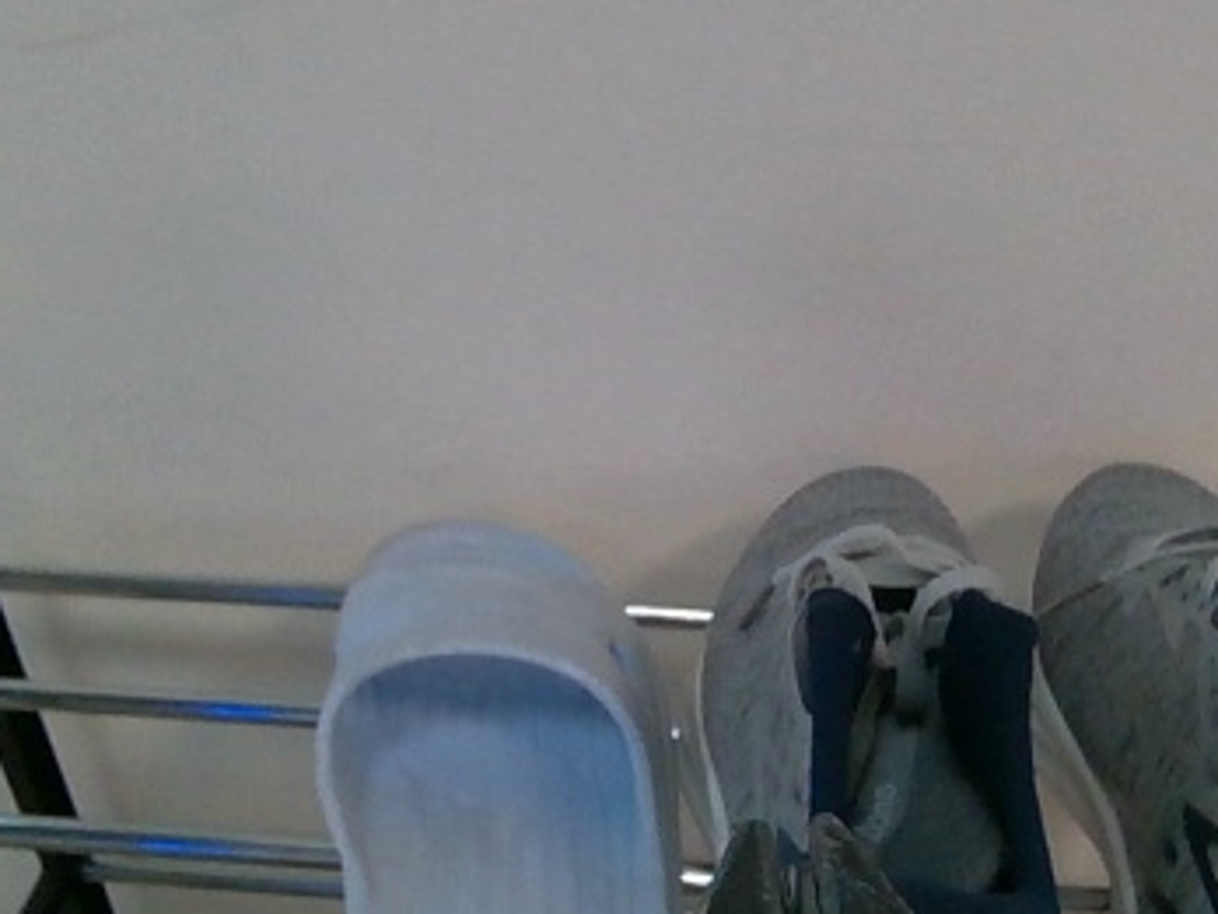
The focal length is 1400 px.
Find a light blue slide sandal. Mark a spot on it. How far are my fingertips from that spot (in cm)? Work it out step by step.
Where the fingertips would meet: at (789, 862), depth ≈ 10.0 cm
Light blue slide sandal: at (474, 884), depth ≈ 38.9 cm
Ahead = object depth - fingertip depth = 38.9 - 10.0 = 28.9 cm
Right of the fingertips ≈ -6.5 cm
Down from the fingertips ≈ 7.1 cm
Total distance = √(ahead² + right² + down²) = √(28.9² + (-6.5)² + 7.1²) = 30.5 cm
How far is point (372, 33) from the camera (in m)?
0.427
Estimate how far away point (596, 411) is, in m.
0.500
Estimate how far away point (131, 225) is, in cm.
46.9
